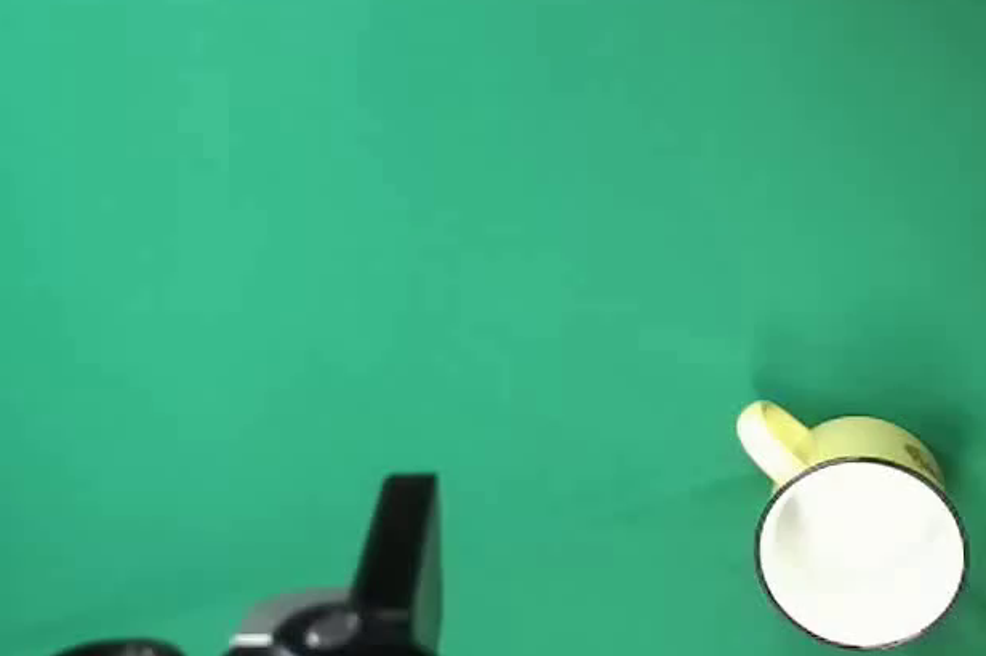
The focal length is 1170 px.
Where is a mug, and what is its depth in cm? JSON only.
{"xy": [860, 530], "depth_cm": 60.3}
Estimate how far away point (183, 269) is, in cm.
67.6
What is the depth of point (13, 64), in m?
0.67
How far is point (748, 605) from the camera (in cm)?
64.6
